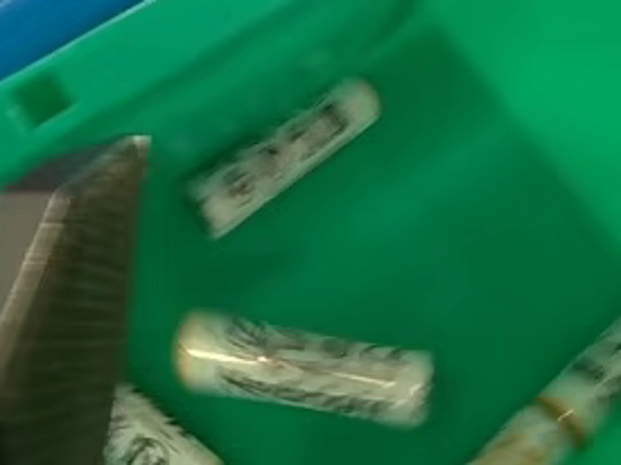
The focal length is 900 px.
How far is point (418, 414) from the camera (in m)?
0.200
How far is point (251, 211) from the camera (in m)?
0.209
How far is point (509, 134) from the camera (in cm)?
23.7
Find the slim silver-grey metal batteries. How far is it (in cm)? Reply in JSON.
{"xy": [303, 364], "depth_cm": 19.5}
